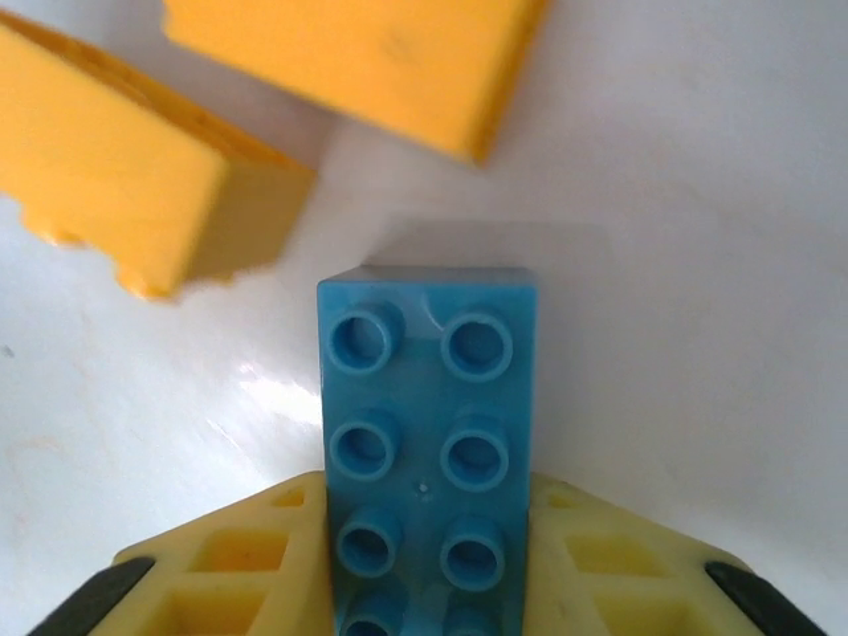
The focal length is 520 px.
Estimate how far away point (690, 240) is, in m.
0.083
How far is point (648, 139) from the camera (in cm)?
8.1
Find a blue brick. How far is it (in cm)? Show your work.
Pixel: (428, 347)
Edges: (325, 451), (529, 451)
Span in the image = 529 - 325 = 204 px
True span ≈ 2.9 cm
Distance from the camera = focal length * true span / span in the image = 520 * 2.9 / 204 = 7.4 cm
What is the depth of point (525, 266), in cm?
8.8
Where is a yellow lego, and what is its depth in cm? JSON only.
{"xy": [115, 166], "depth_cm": 6.3}
